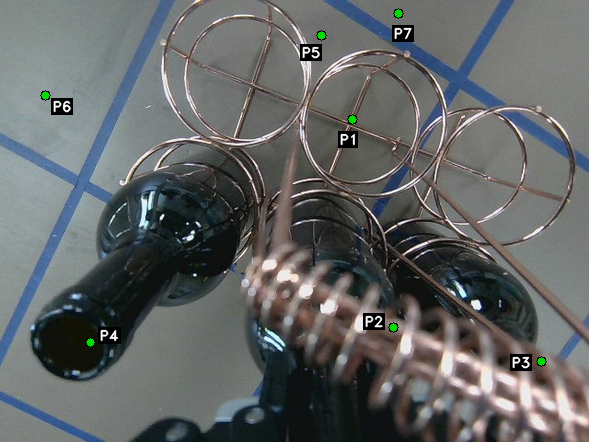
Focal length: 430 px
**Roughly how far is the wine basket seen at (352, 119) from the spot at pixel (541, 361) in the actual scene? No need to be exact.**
240 mm.

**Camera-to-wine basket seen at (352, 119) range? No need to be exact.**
361 mm.

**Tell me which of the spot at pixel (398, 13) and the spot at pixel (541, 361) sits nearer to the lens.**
The spot at pixel (541, 361).

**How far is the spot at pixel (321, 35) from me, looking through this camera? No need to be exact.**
347 mm.

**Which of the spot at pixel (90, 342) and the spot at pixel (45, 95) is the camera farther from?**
The spot at pixel (45, 95).

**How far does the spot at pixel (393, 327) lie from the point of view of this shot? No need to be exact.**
116 mm.

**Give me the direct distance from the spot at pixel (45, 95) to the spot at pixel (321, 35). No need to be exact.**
237 mm.

